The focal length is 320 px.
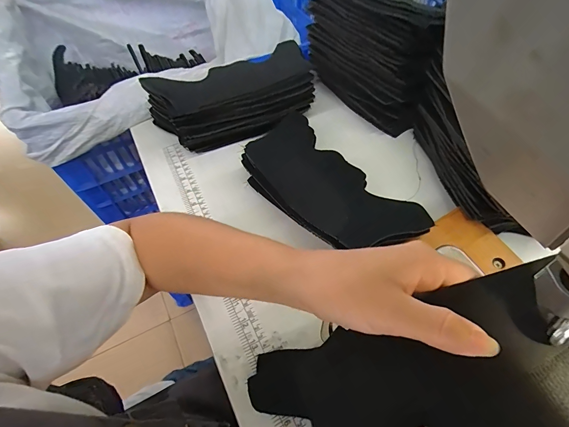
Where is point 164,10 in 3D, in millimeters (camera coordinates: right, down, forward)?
(-294, -505, 833)

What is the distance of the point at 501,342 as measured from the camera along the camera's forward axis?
0.505 feet

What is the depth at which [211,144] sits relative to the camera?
502 mm

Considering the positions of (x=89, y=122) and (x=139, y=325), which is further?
(x=139, y=325)

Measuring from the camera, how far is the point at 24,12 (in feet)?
2.476

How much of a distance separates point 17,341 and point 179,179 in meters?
0.302

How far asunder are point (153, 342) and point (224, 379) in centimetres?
94.2

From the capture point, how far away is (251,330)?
35.2 centimetres

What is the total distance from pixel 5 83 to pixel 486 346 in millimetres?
710

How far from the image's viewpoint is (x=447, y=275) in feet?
0.572

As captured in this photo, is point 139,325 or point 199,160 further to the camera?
point 139,325

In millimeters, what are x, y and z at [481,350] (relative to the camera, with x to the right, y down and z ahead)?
(99, 68, 151)

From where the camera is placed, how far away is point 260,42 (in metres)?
0.739

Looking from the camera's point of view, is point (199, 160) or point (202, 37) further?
point (202, 37)

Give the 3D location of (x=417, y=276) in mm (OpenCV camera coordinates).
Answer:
(75, 35, 173)

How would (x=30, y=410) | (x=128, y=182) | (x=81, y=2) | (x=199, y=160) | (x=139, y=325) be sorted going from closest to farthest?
(x=30, y=410) < (x=199, y=160) < (x=128, y=182) < (x=81, y=2) < (x=139, y=325)

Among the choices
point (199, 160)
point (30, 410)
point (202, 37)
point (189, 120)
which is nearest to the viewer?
point (30, 410)

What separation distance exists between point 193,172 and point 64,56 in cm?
49.0

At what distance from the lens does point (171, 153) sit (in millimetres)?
514

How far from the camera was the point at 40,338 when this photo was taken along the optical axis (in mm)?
218

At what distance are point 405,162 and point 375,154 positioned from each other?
49mm

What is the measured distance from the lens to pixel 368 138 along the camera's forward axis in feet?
1.703

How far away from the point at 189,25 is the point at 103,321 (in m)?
0.862
